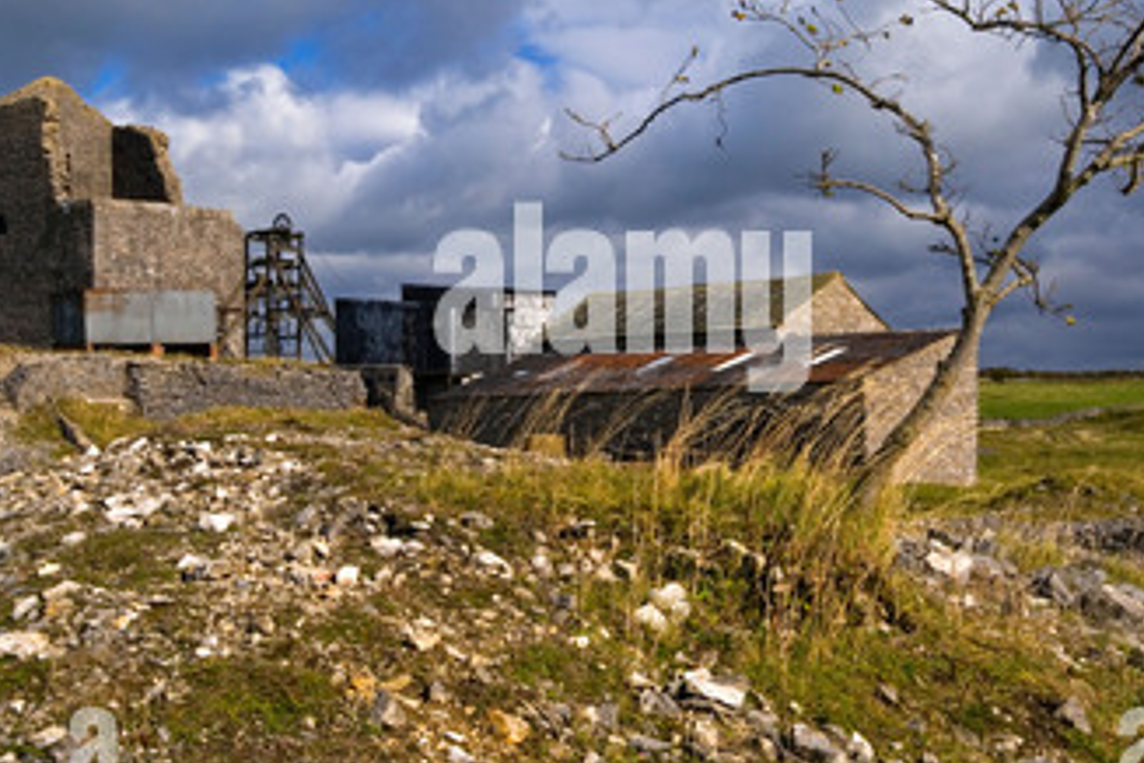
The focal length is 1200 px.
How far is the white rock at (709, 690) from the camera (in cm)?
620.7
